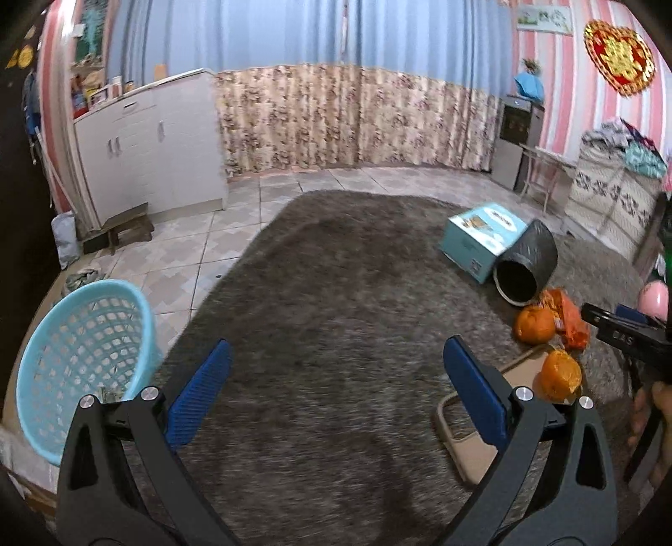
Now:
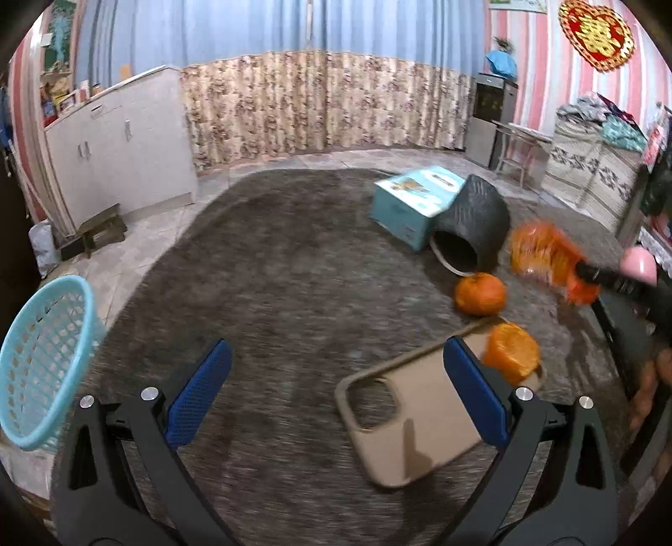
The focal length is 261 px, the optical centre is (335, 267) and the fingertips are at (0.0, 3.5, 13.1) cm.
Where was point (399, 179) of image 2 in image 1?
[467, 215]
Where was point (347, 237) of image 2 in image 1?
[420, 266]
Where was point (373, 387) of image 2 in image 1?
[460, 404]
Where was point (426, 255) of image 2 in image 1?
[488, 287]
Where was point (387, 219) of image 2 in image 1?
[455, 253]
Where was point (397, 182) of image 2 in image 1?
[466, 218]
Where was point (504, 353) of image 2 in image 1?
[553, 375]
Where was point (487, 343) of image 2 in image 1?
[540, 367]
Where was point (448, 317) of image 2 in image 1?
[510, 343]
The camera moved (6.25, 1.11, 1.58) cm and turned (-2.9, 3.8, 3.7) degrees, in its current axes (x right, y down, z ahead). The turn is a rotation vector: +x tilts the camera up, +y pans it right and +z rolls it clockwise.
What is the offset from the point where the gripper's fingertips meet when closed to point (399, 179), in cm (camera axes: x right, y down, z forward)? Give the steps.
In image 1: (467, 215)
Lens distortion: too large to triangulate
Depth ≈ 26.2 cm
Right of the camera ≈ 6.8 cm
Down from the camera ≈ -9.5 cm
Offset = (right, down, depth) - fingertips = (6.8, -9.5, 26.2) - (0.0, 3.5, 13.1) = (6.8, -13.0, 13.1) cm
Would the fingertips close on that exact spot? no
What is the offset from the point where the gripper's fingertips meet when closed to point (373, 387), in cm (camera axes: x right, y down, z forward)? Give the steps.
In image 1: (460, 404)
Lens distortion: too large to triangulate
Depth ≈ 14.7 cm
Right of the camera ≈ 2.3 cm
Down from the camera ≈ 7.4 cm
Offset = (right, down, depth) - fingertips = (2.3, 7.4, 14.7) - (0.0, 3.5, 13.1) = (2.3, 3.9, 1.6) cm
Would the fingertips close on that exact spot? no
